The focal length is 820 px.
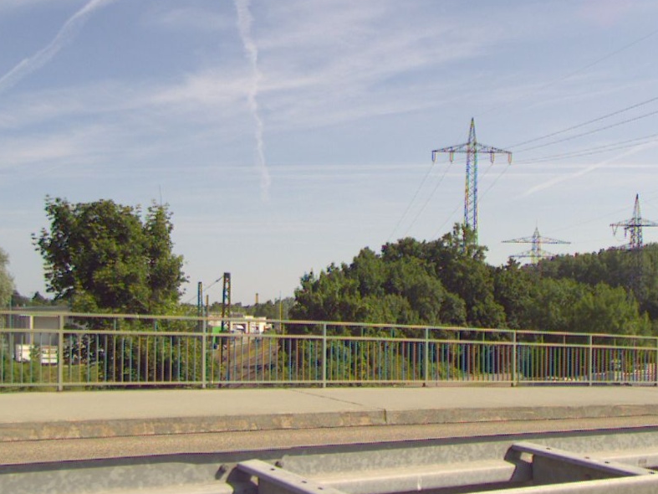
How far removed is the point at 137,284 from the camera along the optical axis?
16987 millimetres

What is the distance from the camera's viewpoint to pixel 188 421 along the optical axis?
10.7 m

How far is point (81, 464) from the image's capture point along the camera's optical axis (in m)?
7.54

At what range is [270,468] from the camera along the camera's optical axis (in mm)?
7671

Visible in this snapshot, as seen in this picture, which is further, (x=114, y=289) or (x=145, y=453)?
(x=114, y=289)

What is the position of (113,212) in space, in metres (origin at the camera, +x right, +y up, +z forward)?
(-4.76, 0.72, 17.99)

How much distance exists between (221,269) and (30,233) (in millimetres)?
29035

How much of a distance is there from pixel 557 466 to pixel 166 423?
26.2 ft

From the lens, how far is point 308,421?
38.8 feet

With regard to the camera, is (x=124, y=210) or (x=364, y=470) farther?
(x=124, y=210)

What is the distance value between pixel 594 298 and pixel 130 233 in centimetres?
6908

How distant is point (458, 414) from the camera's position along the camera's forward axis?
13.4 m

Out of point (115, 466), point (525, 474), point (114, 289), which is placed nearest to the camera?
point (525, 474)

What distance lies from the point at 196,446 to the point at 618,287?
77.1 meters

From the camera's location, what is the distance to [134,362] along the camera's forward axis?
16.3 metres

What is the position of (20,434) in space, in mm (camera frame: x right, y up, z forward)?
(-3666, -2126, 9450)

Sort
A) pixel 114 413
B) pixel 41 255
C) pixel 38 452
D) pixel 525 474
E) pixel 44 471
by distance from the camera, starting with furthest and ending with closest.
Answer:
pixel 41 255 > pixel 114 413 > pixel 38 452 > pixel 44 471 > pixel 525 474

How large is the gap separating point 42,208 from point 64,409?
31.6 ft

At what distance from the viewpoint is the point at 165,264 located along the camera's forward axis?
17.8 metres

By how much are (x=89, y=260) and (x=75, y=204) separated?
1442mm

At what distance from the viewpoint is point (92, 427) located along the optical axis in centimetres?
998

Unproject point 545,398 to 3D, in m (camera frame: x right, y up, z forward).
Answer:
(3.81, -2.58, 14.57)

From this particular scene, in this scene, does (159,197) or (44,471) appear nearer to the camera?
(44,471)
